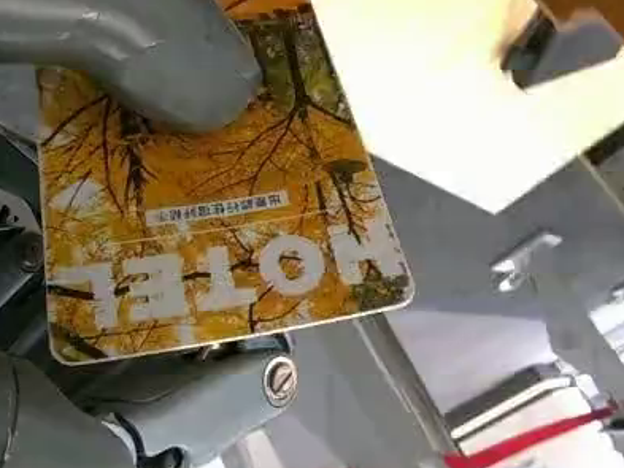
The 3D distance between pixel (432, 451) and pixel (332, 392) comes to 24 centimeters.
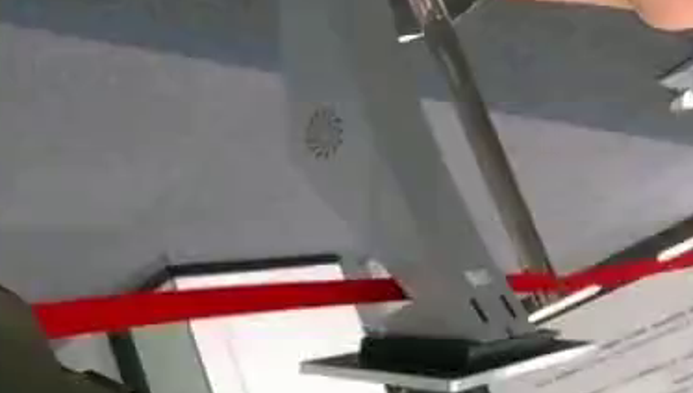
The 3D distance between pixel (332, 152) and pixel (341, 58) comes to 17 centimeters.
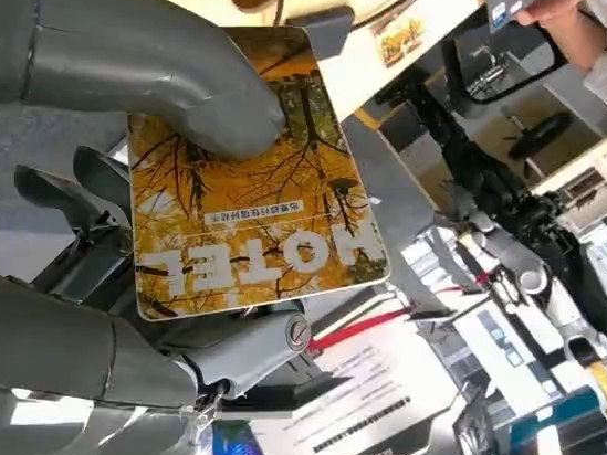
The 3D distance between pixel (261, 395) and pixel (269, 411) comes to 10 centimeters.
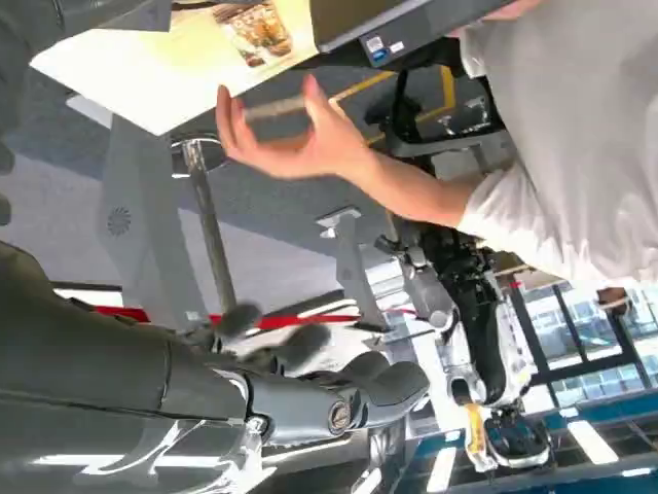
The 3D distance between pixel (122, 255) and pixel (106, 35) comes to 105 centimeters.
